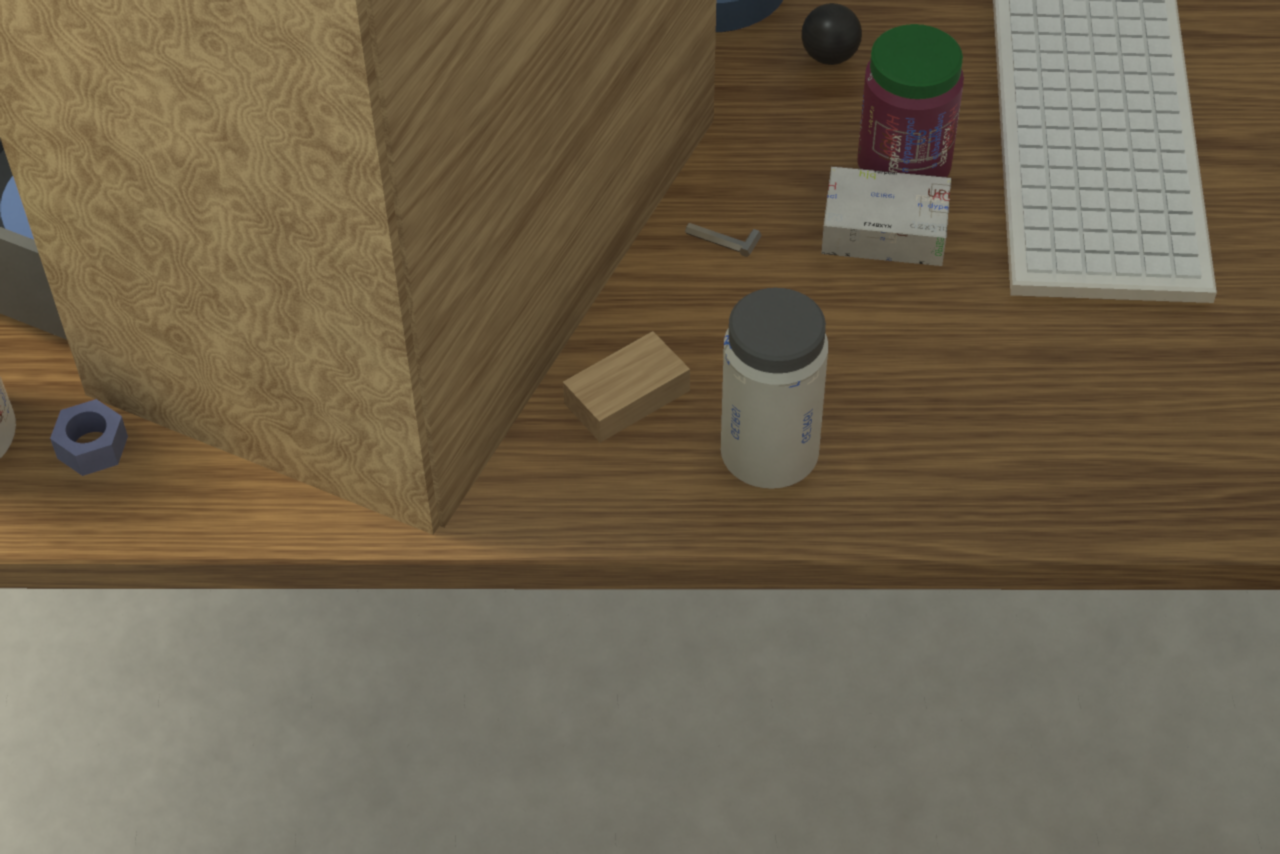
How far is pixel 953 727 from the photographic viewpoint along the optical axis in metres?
2.313

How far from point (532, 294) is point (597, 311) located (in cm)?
11.1

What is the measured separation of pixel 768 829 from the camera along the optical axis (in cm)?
224.1

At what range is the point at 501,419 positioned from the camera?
1340 millimetres

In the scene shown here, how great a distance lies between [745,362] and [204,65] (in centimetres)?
35.1

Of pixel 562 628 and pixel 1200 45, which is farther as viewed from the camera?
pixel 562 628

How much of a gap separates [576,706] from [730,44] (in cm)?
95.9

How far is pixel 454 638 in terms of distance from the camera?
2388 millimetres

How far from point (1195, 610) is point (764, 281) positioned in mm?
1140

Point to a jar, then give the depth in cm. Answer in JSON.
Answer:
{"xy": [773, 387], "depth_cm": 124.6}

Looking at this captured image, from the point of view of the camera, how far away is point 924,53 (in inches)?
55.69

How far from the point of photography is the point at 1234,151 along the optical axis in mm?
1502

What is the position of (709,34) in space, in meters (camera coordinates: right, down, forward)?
(0.046, -0.260, 1.452)

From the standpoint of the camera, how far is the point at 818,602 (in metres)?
2.412

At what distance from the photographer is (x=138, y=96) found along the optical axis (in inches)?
43.94

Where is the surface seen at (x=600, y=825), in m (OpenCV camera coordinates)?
(-0.040, 0.408, 2.246)

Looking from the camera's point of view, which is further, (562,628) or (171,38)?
(562,628)

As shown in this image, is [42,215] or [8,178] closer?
[42,215]
